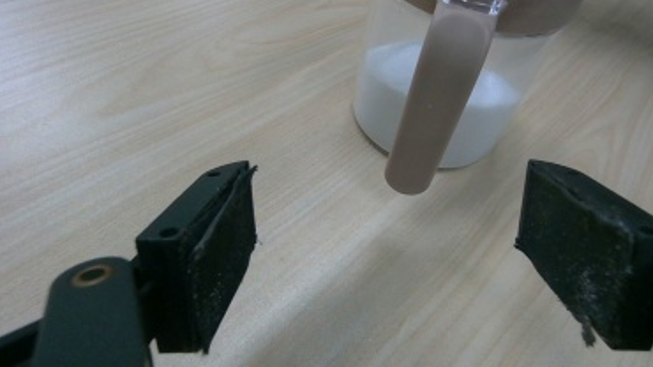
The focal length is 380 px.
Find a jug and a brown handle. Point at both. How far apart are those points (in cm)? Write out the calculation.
Jug: at (436, 101), depth ≈ 11.8 cm
Brown handle: at (461, 29), depth ≈ 10.6 cm
Gap across the image ≈ 1.9 cm
Depth gap = 11.8 − 10.6 = 1.2 cm
Straight-line distance = √(gap across the image² + depth gap²) = √(1.9² + 1.2²) = 2.2 cm
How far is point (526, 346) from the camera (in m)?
0.138
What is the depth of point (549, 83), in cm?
25.1
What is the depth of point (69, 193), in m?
0.152
